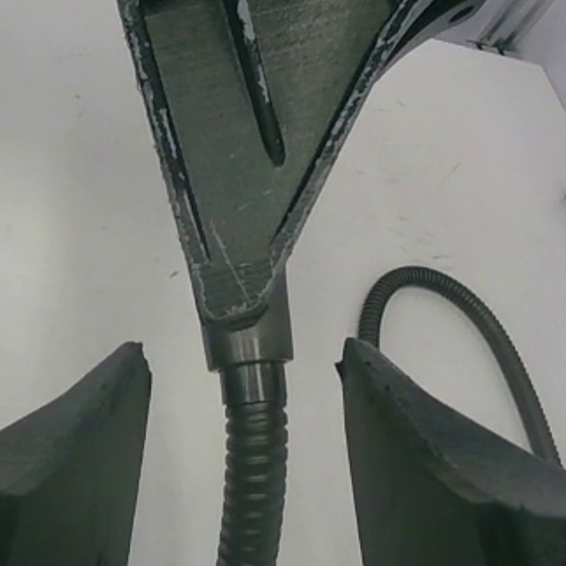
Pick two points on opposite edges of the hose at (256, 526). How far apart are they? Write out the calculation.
Actual span ≈ 1.3 cm
Edges: (222, 524), (280, 528)
Apparent span = √((280 - 222)² + (528 - 524)²) = 58 px
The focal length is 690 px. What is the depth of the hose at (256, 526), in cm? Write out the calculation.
Distance = focal length · actual span / apparent span = 690 · 1.3 / 58 = 15.5 cm
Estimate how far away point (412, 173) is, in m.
0.547
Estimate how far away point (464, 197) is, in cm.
55.5
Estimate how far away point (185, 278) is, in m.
0.413
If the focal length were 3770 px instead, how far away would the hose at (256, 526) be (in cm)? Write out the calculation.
Distance = focal length · actual span / apparent span = 3770 · 1.3 / 58 = 84.5 cm
